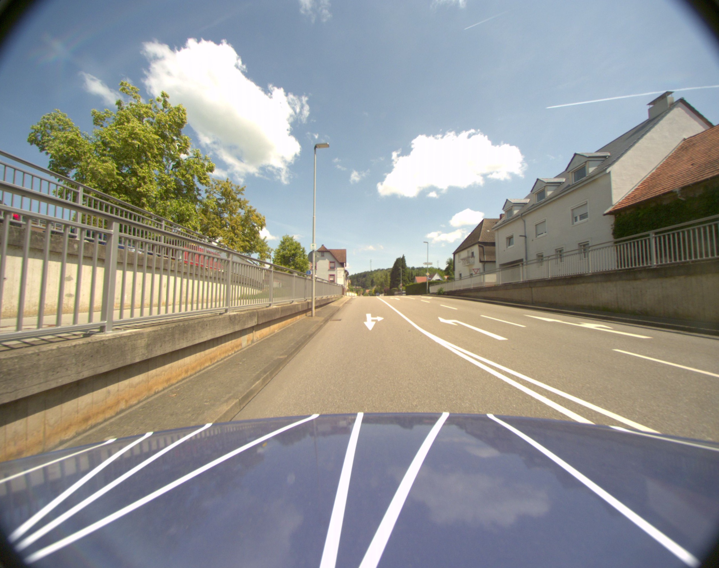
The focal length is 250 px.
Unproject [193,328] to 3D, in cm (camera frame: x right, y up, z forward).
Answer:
(-289, -72, 436)

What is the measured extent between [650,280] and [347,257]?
5387cm

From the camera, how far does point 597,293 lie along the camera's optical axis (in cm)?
1076

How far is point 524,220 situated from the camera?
25.0 meters

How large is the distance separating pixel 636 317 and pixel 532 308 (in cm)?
447

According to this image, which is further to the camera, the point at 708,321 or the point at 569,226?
the point at 569,226

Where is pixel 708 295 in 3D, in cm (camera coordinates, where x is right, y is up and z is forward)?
(998, -24, 726)

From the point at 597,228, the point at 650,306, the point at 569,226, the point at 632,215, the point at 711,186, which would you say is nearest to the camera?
the point at 650,306

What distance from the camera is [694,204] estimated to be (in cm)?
1247

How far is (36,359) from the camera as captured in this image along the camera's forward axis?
2.43 meters

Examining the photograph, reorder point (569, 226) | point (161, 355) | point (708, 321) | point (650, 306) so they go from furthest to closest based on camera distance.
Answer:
point (569, 226) → point (650, 306) → point (708, 321) → point (161, 355)

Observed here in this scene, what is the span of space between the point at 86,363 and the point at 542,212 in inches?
1133

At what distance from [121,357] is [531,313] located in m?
14.6

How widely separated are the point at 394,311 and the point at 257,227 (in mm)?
13914

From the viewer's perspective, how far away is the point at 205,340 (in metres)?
4.18

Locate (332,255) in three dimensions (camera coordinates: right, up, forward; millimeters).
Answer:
(-6097, 6681, 54379)

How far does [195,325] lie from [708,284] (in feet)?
43.8

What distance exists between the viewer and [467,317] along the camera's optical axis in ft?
38.6

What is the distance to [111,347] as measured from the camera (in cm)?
276

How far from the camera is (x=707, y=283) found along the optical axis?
7271mm

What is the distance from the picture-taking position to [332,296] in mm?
21980

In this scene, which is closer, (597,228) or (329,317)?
(329,317)

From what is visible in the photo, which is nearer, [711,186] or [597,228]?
[711,186]
